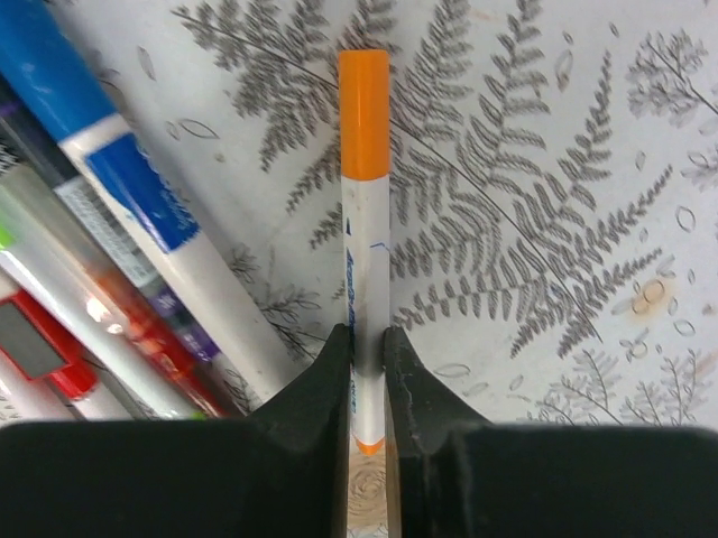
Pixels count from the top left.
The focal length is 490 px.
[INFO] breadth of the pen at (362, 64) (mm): 12
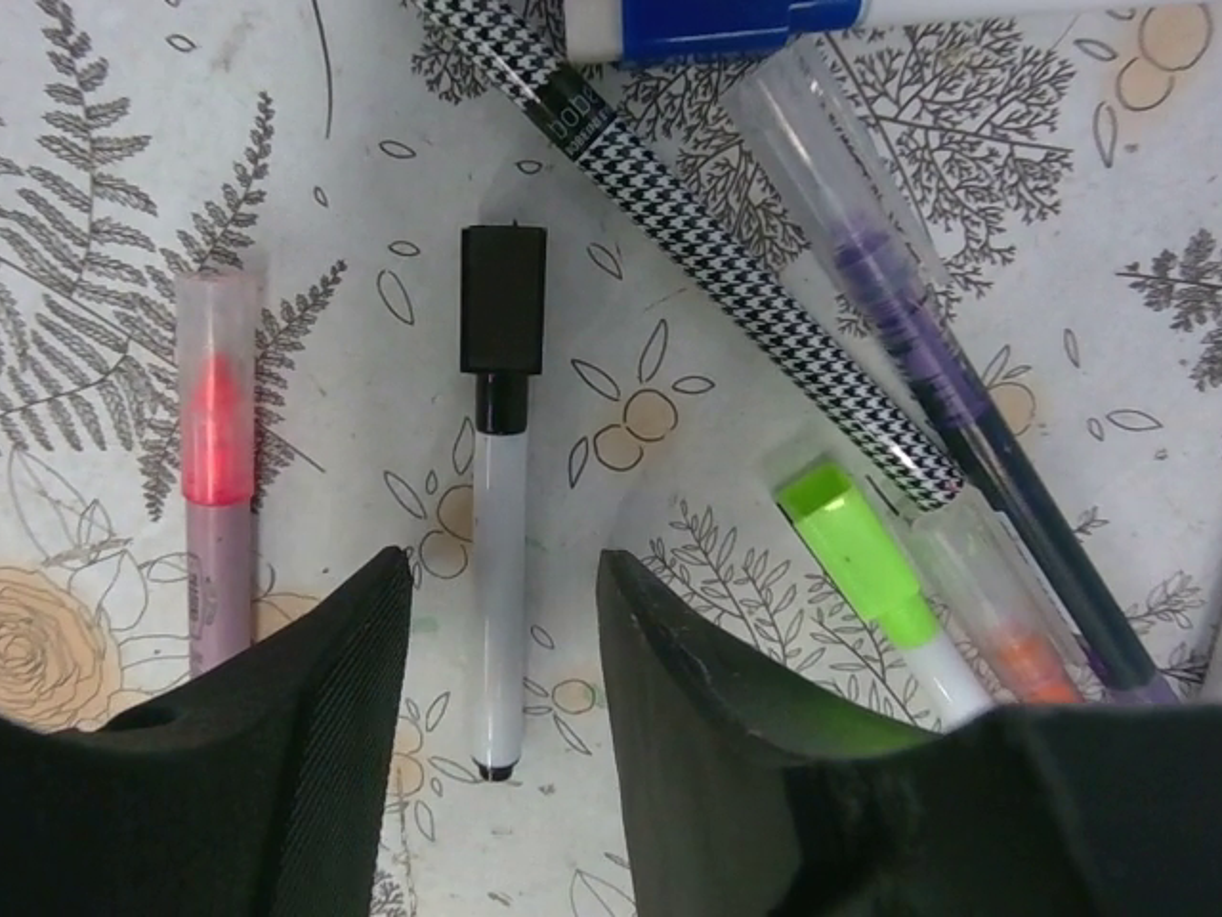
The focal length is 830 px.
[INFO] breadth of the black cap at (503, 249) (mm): 13
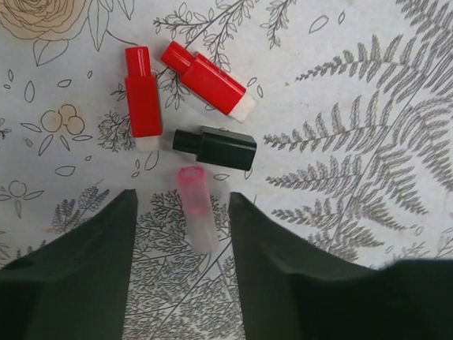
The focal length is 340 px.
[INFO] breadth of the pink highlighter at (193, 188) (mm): 13
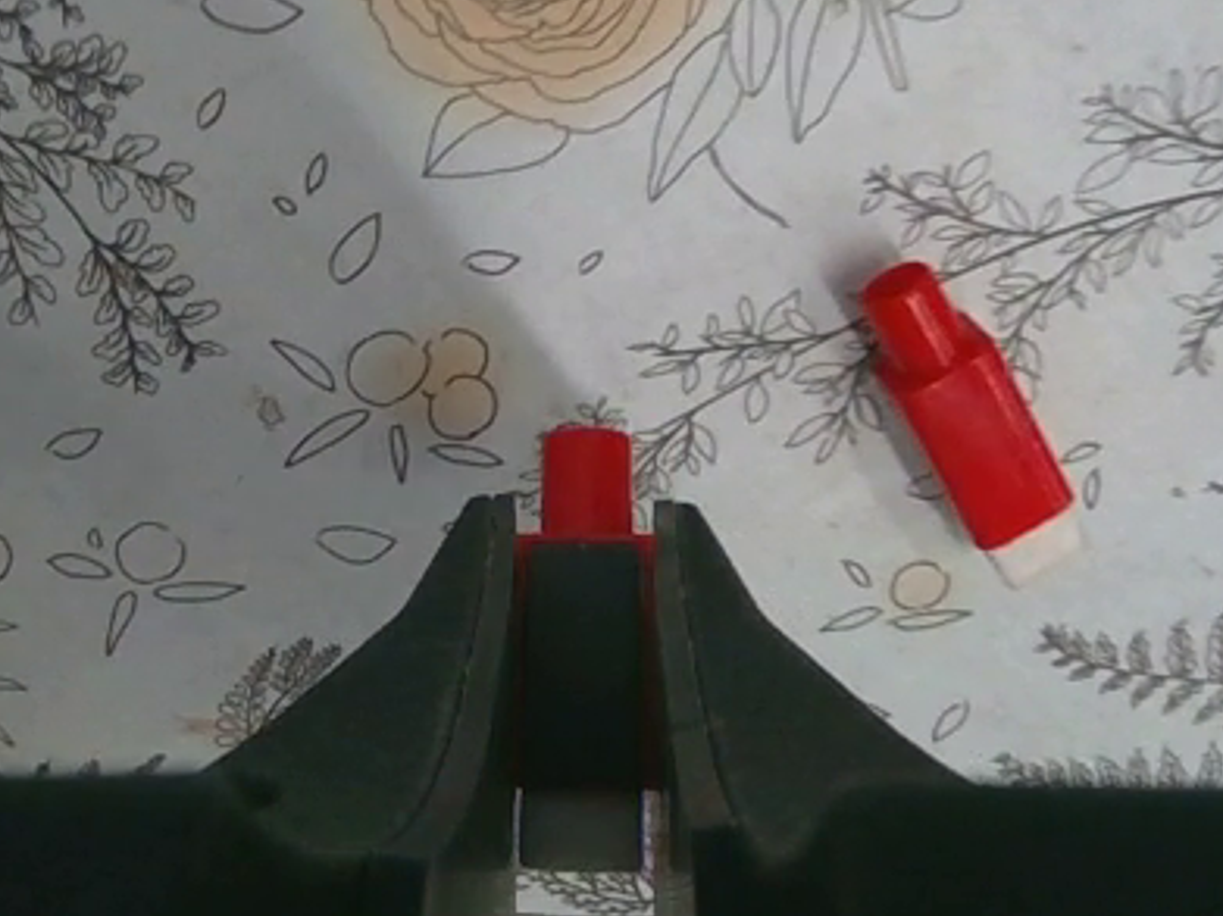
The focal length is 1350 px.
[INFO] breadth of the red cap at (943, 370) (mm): 12
